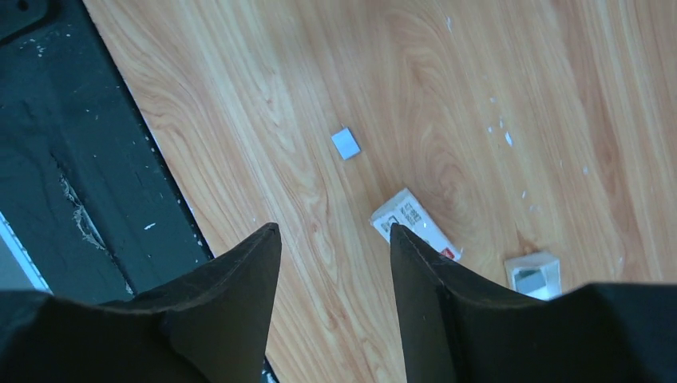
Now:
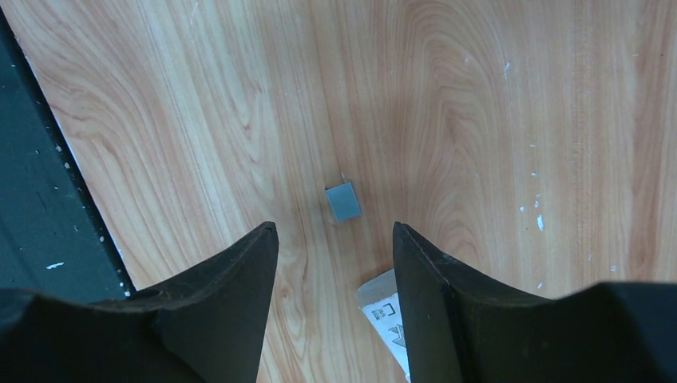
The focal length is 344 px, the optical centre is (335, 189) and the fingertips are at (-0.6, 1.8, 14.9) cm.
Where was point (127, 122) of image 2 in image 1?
[189, 112]
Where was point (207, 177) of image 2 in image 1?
[246, 143]
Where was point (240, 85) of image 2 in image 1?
[260, 72]
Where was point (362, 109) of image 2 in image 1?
[348, 73]
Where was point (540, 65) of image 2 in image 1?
[474, 15]
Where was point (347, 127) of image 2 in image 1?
[339, 88]
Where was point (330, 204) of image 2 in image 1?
[337, 148]
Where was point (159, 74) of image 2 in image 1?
[206, 75]
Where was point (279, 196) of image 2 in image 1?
[298, 149]
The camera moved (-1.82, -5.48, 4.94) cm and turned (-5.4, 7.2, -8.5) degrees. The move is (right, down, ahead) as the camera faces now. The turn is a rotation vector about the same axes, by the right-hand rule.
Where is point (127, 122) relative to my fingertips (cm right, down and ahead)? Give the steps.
In image 1: (189, 112)
Lens distortion: small
Without the rotation = (189, 112) rotated by (5.4, -7.2, 8.5) degrees = (147, 45)
Disparity in y = 45 - 122 = -77 px
Pixels from centre = 45 - 189 = -144 px
Depth = (focal length * move down - pixels from centre * move ahead) / disparity = (344 * (-5.48) - (-144) * 4.94) / (-77) = (-1885.12 - (-711.36)) / (-77) = -1173.76 / (-77) = 15.2 cm
Right of the camera = (x - centre x) * depth / focal length = (127 - 335) * 15.2 / 344 = -9.2 cm
Down from the camera = (y - centre y) * depth / focal length = (122 - 189) * 15.2 / 344 = -3.0 cm
Offset = (right, down, depth) - fingertips = (-9.2, -3.0, 15.2) - (-0.6, 1.8, 14.9) = (-8.6, -4.8, 0.3) cm
If I closed now, would that point be between the fingertips? no
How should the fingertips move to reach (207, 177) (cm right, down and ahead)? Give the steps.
In image 1: (246, 143)
Lens distortion: small
Without the rotation = (246, 143) rotated by (5.4, -7.2, 8.5) degrees = (207, 90)
Disparity in y = 90 - 177 = -87 px
Pixels from centre = 90 - 189 = -99 px
Depth = (focal length * move down - pixels from centre * move ahead) / disparity = (344 * (-5.48) - (-99) * 4.94) / (-87) = (-1885.12 - (-489.06)) / (-87) = -1396.06 / (-87) = 16.0 cm
Right of the camera = (x - centre x) * depth / focal length = (207 - 335) * 16.0 / 344 = -6.0 cm
Down from the camera = (y - centre y) * depth / focal length = (177 - 189) * 16.0 / 344 = -0.6 cm
Offset = (right, down, depth) - fingertips = (-6.0, -0.6, 16.0) - (-0.6, 1.8, 14.9) = (-5.4, -2.4, 1.1) cm
If I closed now, would that point be between the fingertips? no
